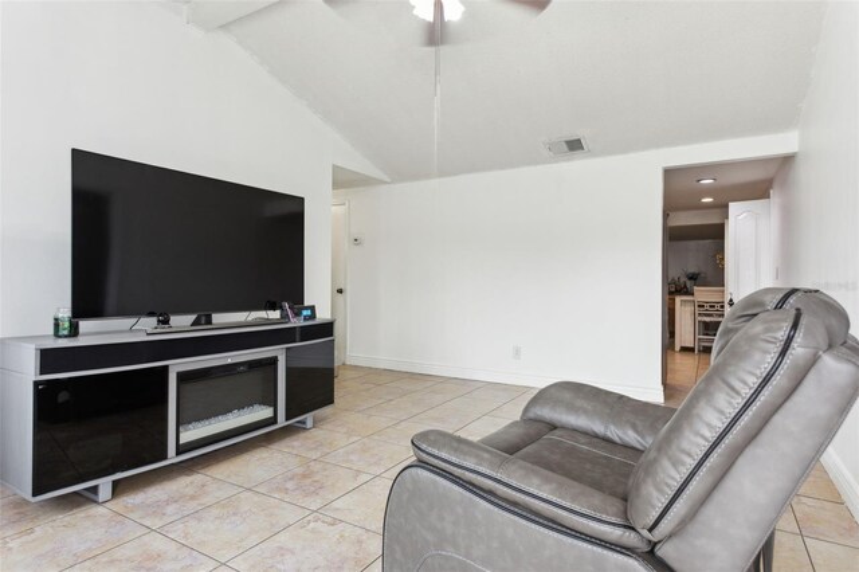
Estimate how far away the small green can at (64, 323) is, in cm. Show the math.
Edge pixels: (66, 308), (66, 337)
Physical span ~ 14.2 cm
Apparent span = 337 - 308 = 29 px
Focal length ~ 450 px
Depth = focal length * physical span / apparent span = 450 * 14.2 / 29 = 220.3 cm
